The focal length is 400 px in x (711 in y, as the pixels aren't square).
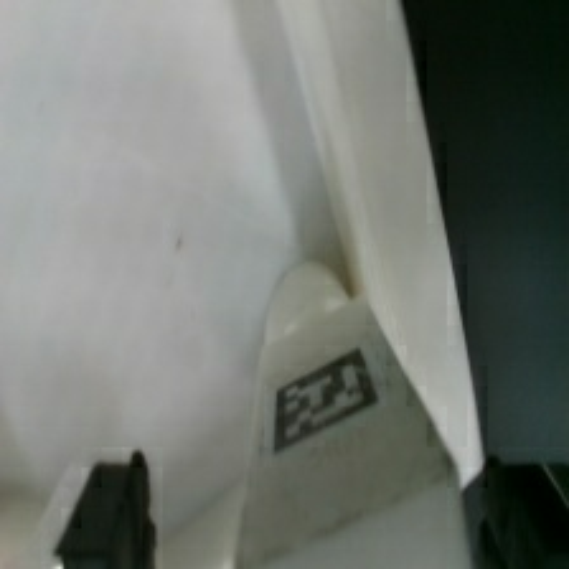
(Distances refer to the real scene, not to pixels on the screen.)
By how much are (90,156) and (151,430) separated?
0.189 feet

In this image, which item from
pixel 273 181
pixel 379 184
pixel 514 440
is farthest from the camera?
pixel 514 440

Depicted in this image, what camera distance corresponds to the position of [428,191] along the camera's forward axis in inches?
4.73

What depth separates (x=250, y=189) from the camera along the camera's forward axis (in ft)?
0.453

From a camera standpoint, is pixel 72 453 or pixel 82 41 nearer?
pixel 82 41

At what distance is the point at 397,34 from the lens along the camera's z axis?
0.367ft

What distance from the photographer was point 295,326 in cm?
11.8

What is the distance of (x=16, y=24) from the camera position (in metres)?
0.120

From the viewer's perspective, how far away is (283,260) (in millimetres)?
143

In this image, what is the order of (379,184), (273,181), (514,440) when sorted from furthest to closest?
(514,440) → (273,181) → (379,184)

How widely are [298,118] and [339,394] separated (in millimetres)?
68

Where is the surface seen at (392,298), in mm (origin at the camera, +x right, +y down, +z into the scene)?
(32, 3, 124)

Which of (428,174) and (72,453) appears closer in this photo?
(428,174)

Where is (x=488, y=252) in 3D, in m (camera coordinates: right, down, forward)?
(0.079, -0.006, 0.159)

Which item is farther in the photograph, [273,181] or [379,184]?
[273,181]

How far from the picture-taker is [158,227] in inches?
5.34

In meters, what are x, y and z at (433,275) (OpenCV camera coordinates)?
(0.045, -0.001, 0.125)

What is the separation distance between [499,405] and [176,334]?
5.25 inches

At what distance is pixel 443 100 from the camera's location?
0.479 feet

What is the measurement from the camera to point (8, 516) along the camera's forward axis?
141 millimetres

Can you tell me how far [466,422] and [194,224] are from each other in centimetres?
10.0

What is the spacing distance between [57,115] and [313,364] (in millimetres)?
93

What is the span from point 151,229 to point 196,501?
6.1 centimetres
